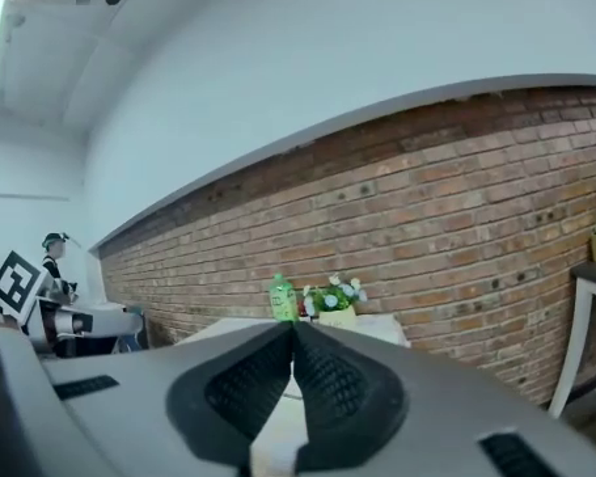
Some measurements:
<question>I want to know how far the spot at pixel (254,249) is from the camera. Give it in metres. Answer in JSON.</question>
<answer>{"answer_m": 0.860}</answer>
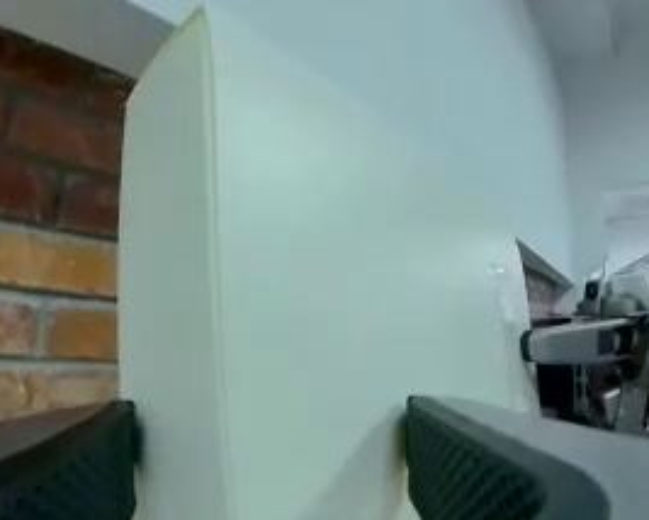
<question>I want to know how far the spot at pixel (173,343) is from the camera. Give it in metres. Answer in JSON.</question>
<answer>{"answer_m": 0.076}</answer>
